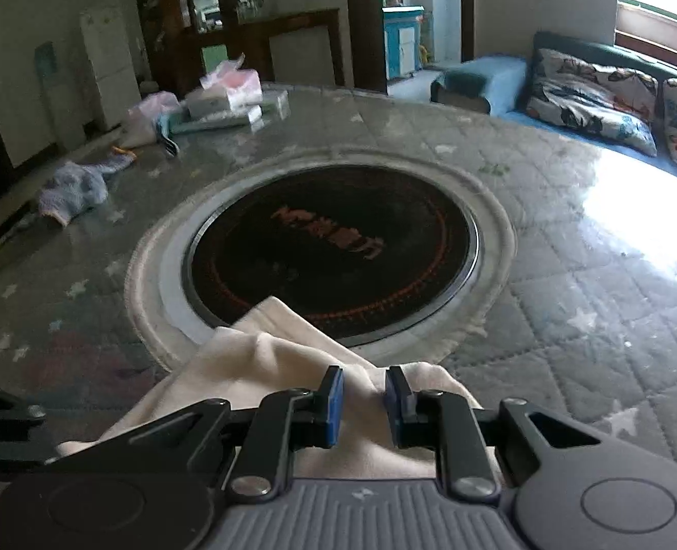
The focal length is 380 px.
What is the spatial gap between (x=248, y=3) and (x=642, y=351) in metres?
2.86

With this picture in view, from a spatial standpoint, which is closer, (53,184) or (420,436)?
(420,436)

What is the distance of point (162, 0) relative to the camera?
111.69 inches

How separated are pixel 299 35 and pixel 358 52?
416 millimetres

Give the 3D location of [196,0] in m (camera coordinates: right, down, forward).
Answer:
(-1.553, -2.910, 3.047)

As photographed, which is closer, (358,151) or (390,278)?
(390,278)

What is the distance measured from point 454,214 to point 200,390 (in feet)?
0.76

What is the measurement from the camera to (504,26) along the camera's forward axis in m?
1.51

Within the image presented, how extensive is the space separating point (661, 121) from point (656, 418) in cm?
173.9

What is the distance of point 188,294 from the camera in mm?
264

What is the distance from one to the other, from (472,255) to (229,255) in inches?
7.29

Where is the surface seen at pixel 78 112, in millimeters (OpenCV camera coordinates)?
(-2900, -1804, 3193)

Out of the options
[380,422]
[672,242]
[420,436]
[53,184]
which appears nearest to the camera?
[420,436]

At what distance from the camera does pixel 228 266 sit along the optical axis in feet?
0.93

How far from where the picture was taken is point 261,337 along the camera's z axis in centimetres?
19.0

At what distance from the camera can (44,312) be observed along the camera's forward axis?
26.5cm

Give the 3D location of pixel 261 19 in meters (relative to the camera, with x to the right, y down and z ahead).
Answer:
(-0.546, -1.726, 2.116)

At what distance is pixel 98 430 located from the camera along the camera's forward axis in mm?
179

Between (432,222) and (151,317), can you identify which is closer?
(151,317)

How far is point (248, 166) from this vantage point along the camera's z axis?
16.17 inches

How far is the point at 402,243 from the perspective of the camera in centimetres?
27.9

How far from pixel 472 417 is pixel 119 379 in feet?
0.70

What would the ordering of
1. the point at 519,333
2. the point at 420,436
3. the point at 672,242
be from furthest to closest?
the point at 672,242 > the point at 519,333 > the point at 420,436
